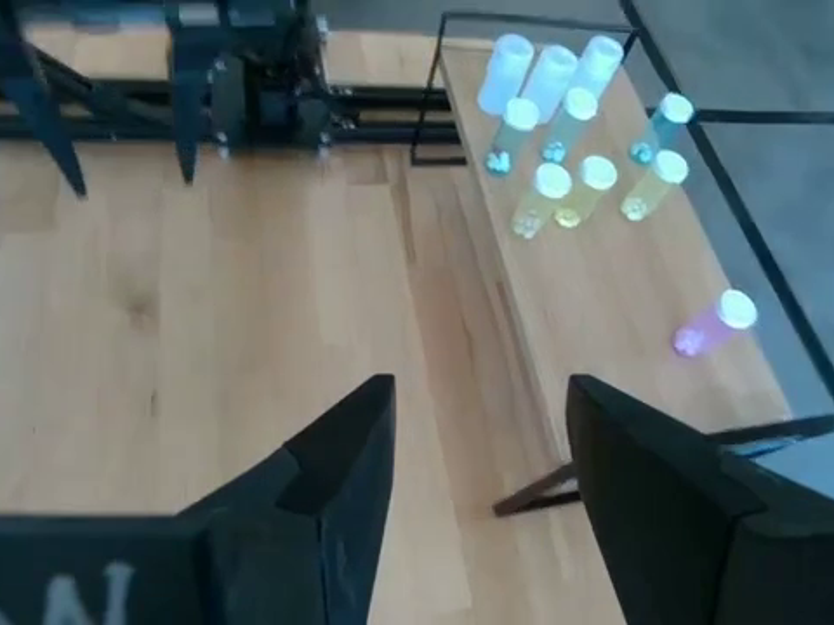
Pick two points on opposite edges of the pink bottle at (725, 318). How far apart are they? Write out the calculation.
Actual size ≈ 6.6 cm
Opposite edges: (682, 355), (750, 298)
Size in the image = √((750 − 682)² + (355 − 298)²) = 89 px
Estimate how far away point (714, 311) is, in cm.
38.2
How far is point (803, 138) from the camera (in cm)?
240.3
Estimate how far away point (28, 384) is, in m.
0.454
